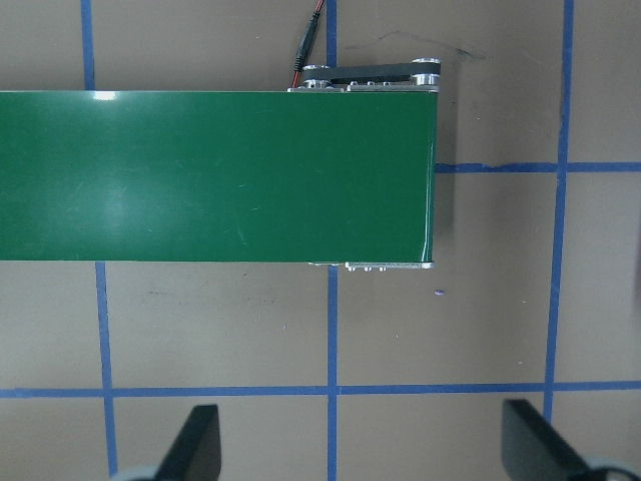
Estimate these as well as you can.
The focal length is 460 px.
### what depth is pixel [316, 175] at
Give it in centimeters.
About 40.9 cm.

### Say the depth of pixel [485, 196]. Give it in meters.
About 0.483 m.

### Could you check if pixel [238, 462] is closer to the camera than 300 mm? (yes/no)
No.

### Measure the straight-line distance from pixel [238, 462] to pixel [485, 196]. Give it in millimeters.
About 395 mm.

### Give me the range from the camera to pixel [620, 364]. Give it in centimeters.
About 50.9 cm.

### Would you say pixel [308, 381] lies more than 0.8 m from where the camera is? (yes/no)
No.

